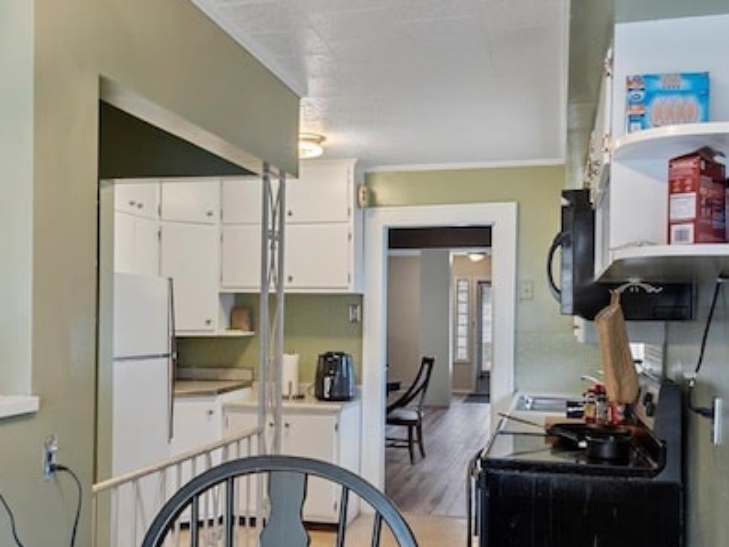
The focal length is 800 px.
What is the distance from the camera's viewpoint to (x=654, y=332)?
3.53 metres

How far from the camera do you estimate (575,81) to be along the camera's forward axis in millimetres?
2751

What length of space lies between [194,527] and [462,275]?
41.8 ft

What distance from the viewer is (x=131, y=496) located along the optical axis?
12.1 feet

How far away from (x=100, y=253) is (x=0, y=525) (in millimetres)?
1841

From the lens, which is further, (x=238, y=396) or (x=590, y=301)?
(x=238, y=396)

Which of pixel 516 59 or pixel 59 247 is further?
pixel 516 59

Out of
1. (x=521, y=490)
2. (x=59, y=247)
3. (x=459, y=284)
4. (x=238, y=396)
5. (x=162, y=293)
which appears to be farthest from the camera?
(x=459, y=284)

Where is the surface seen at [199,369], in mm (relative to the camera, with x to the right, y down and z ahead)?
(-1166, 678, 5559)

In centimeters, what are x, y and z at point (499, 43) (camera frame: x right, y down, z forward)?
(50, -86, 309)

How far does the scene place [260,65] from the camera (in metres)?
3.22

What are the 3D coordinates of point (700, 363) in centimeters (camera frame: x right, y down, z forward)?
(104, 28, 257)

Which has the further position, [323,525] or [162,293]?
[323,525]

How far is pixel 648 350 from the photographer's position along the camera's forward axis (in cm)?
408

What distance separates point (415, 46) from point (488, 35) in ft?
0.92

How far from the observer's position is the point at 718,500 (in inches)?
87.9

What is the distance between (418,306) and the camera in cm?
1140

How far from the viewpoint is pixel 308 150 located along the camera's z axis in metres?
4.78

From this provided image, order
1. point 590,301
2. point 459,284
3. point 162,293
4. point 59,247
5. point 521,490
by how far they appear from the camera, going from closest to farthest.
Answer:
1. point 59,247
2. point 521,490
3. point 590,301
4. point 162,293
5. point 459,284

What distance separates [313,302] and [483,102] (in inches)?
85.5

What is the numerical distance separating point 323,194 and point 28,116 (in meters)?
3.57

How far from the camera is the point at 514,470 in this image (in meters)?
2.51

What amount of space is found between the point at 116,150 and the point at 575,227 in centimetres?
193
